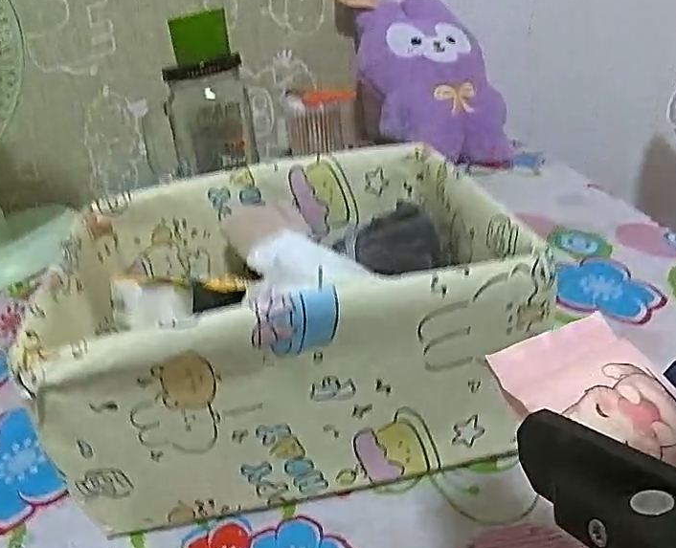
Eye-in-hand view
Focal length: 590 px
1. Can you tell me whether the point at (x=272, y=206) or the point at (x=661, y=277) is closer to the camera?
point at (x=272, y=206)
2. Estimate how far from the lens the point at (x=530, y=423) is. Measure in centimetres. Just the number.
11.5
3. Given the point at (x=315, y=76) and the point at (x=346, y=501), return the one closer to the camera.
point at (x=346, y=501)
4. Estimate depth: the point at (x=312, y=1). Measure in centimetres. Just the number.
62.5
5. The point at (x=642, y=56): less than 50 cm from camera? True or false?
false
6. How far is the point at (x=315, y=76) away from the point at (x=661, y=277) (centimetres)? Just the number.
44.8
